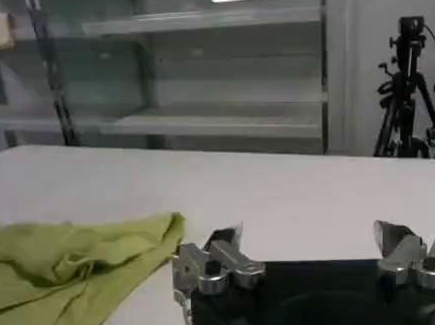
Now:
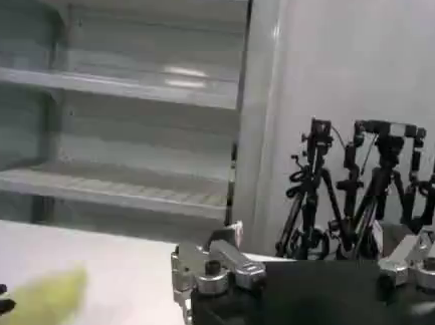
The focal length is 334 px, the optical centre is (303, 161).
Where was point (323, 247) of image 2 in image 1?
[423, 156]
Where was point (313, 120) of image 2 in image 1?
[403, 20]
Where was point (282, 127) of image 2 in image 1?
[364, 39]
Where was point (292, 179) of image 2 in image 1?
[381, 91]
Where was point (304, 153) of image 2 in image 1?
[394, 60]
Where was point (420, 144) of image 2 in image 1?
out of view
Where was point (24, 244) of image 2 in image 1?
[162, 165]
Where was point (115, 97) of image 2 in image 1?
[196, 35]
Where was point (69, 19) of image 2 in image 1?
out of view
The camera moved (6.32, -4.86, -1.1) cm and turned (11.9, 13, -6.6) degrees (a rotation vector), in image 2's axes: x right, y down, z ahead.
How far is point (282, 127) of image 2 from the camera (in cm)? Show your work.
Match in image 1: (364, 39)
Lens distortion: small
With the camera's turn undone = (364, 39) rotated by (-11.9, -13, 6.6) degrees = (295, 118)
Disparity in x = 295 − 282 = 13 px
Pixels from centre = 295 − 303 = -8 px
Depth = (focal length × move right − pixels from centre × move ahead) / disparity = (334 × 6.32 − (-8) × (-1.1)) / 13 = (2110.88 − 8.8) / 13 = 2102.08 / 13 = 161.7 cm
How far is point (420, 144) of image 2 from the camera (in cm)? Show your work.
Match in image 1: out of view, so can't triangulate
Depth by eye ≈ 131.0 cm
